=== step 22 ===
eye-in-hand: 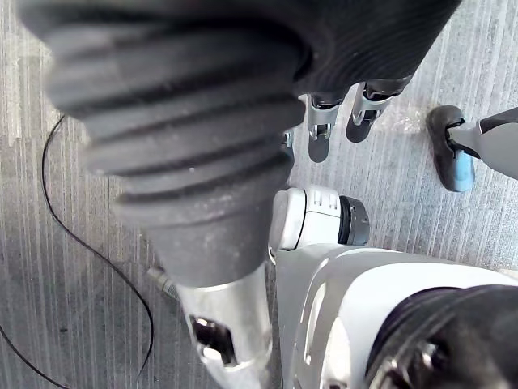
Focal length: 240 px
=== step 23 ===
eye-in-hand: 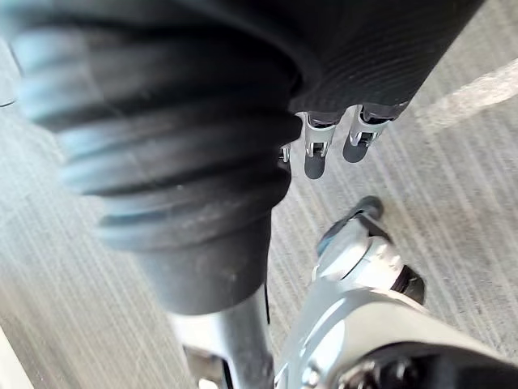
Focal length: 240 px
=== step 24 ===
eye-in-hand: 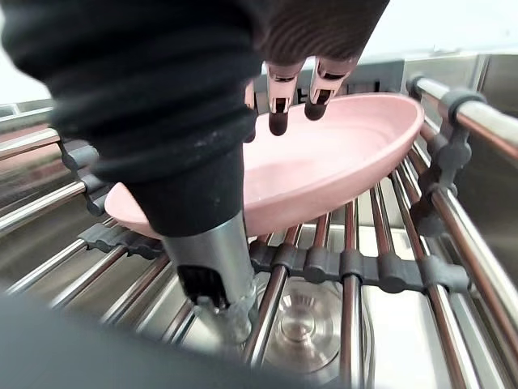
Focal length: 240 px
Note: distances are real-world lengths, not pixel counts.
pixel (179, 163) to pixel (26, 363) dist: 3.8 cm
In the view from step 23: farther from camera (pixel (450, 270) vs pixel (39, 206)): pixel (39, 206)
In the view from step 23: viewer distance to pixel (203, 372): 7.2 cm
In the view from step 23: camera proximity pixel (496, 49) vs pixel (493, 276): pixel (496, 49)
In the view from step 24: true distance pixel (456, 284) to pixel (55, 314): 11.1 cm
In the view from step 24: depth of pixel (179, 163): 5.0 cm
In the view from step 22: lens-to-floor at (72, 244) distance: 65.2 cm
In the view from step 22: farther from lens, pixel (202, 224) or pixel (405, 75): pixel (405, 75)
